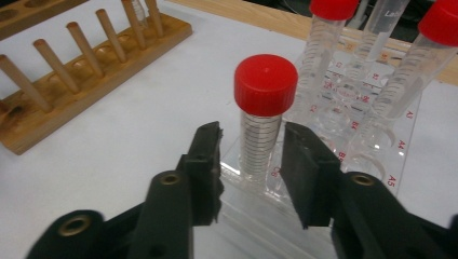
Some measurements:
In the picture, is the wooden peg rack at (51, 99) further left or further right than the red cap at (266, 72)? Answer in JSON. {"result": "left"}
The red cap at (266, 72) is the goal; which way does the wooden peg rack at (51, 99) move relative to the camera: farther or closer? Answer in JSON. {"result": "closer"}
I need to know whether the red cap at (266, 72) is narrow enough for fingers that open to 0.81 centimeters. Is it? Answer in JSON. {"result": false}
